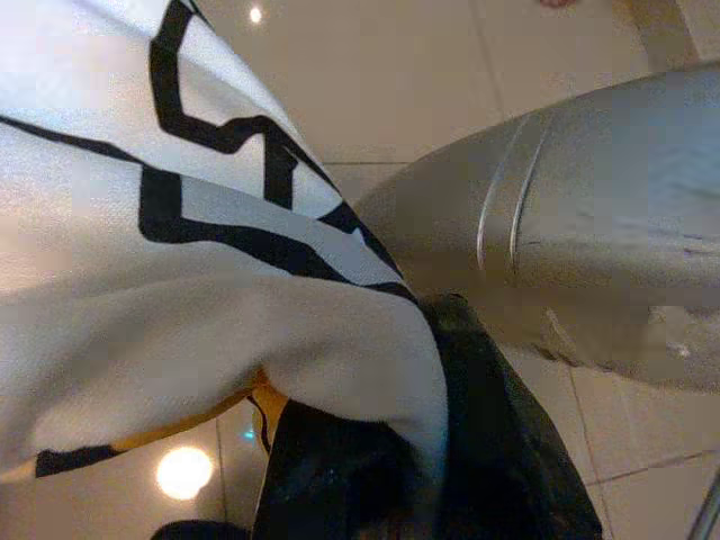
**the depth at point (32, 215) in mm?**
65

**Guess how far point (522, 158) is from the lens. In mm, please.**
162

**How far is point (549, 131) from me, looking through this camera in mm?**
158

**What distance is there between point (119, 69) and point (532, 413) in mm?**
98

